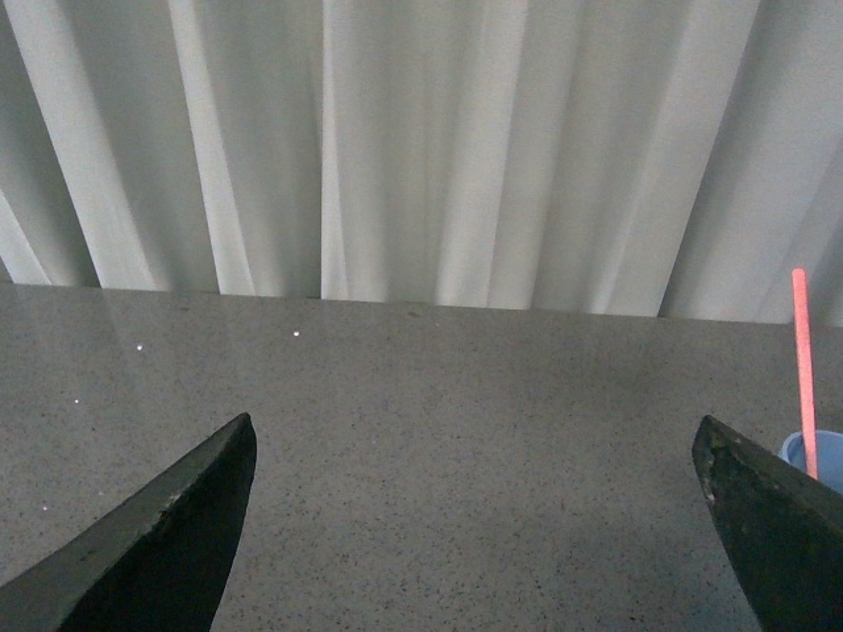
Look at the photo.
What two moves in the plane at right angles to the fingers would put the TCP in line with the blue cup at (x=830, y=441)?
0.268 m to the right / 0.175 m down

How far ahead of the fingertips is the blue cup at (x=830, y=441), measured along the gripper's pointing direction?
Approximately 0.187 m

